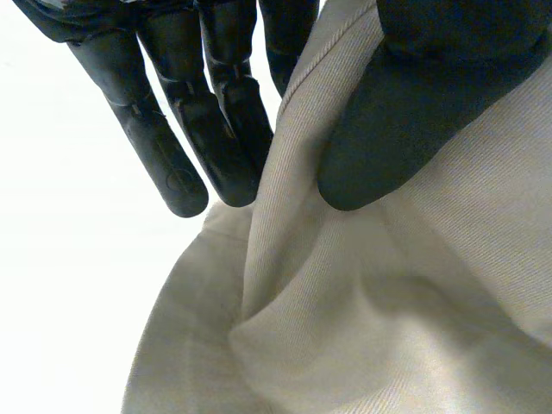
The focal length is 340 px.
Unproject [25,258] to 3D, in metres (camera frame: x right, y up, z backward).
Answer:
(-0.341, -0.066, -0.455)

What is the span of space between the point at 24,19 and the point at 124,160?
0.22m

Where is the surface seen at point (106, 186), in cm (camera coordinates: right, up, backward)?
(-26.5, 3.6, -52.5)

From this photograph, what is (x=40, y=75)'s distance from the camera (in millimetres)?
468

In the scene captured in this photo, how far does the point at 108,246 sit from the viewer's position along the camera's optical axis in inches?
18.67

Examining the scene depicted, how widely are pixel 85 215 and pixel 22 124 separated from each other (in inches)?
5.86

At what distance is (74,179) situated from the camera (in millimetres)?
503

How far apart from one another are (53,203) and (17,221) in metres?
0.05

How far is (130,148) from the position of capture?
53.4cm

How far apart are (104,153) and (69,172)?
57 mm

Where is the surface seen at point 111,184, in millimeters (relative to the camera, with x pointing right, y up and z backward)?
(-259, 40, -528)

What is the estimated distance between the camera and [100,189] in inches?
20.53

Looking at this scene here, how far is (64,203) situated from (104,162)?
0.277 feet

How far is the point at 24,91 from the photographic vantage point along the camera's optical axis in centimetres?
46.2

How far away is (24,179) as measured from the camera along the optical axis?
474mm

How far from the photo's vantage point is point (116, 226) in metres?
0.54

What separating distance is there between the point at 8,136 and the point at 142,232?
8.65 inches

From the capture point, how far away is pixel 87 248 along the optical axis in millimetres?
471
